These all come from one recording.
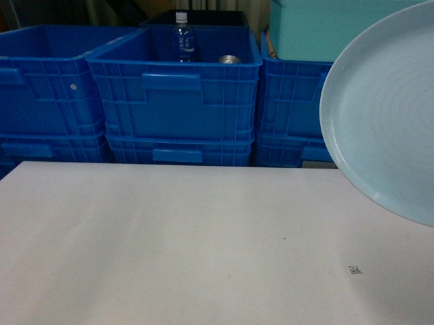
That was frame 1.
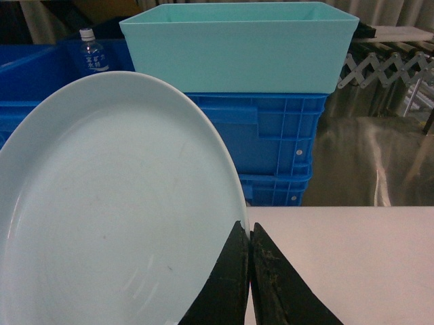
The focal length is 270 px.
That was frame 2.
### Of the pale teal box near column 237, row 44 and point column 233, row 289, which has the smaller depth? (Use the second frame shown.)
Point column 233, row 289.

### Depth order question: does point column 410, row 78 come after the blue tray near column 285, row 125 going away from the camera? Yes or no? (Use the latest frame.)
Yes.

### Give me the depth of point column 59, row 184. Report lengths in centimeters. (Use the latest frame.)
16 centimeters.

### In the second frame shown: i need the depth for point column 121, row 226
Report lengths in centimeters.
14 centimeters.

